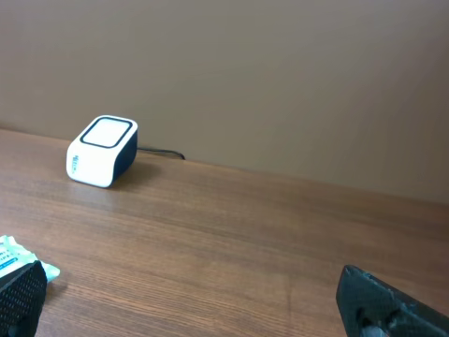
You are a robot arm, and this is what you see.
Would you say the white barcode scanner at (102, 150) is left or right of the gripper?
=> Left.
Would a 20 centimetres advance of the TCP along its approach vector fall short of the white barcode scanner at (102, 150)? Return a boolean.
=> True
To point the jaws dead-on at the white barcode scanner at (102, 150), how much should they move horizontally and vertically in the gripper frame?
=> 14.9 centimetres to the left; 10.9 centimetres down.
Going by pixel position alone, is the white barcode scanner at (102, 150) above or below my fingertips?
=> Above.
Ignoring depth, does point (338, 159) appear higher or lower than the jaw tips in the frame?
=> Higher.
